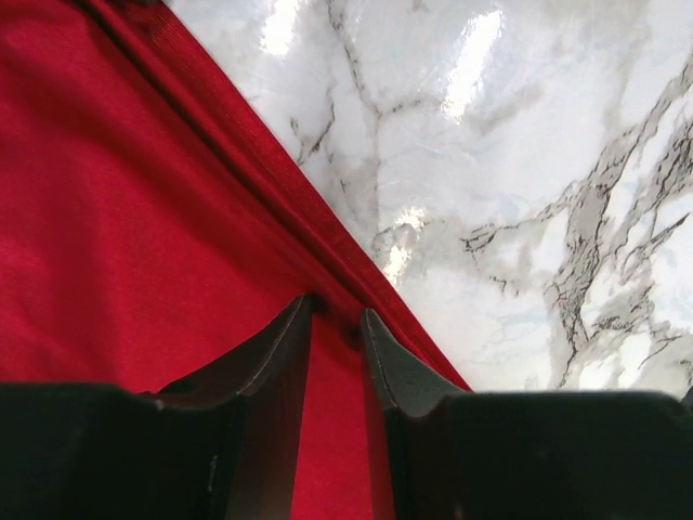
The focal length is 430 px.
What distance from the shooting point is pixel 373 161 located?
0.479 feet

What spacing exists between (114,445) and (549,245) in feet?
0.526

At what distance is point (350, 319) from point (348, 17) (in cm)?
10.2

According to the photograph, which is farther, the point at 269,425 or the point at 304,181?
the point at 304,181

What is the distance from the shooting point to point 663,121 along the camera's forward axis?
0.149 m

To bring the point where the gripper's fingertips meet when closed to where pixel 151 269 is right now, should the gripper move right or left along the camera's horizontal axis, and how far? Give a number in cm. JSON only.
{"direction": "left", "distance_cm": 6.4}

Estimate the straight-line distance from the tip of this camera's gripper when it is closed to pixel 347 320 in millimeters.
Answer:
13

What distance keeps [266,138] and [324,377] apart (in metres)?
0.093

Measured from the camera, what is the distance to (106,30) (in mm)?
126

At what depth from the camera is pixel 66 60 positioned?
0.410 feet

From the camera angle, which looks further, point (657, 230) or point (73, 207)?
point (657, 230)

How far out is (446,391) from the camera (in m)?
0.076

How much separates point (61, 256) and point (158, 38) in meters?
0.080

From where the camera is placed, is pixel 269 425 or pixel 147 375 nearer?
pixel 269 425

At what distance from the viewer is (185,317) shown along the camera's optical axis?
6.14 inches

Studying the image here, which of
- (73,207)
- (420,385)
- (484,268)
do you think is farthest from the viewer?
(484,268)

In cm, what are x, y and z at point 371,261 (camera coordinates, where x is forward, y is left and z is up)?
(15.7, -0.8, 0.1)

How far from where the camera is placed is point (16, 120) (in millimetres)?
131

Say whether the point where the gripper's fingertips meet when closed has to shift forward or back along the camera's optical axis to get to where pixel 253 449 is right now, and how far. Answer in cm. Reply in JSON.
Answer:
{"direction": "back", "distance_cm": 8.2}

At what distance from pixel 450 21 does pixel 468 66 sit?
0.015m

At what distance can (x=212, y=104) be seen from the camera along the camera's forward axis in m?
0.134

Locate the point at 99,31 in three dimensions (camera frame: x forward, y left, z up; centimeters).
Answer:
(12.6, 7.5, 7.0)

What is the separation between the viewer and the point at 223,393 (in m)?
0.075

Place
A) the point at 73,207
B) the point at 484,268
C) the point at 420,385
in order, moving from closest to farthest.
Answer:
the point at 420,385 → the point at 73,207 → the point at 484,268

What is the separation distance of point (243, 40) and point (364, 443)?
0.159 meters

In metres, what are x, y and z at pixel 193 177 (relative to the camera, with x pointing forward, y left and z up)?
(0.139, 0.051, 0.029)

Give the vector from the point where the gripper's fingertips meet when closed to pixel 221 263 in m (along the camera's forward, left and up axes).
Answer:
(0.003, 0.039, 0.019)
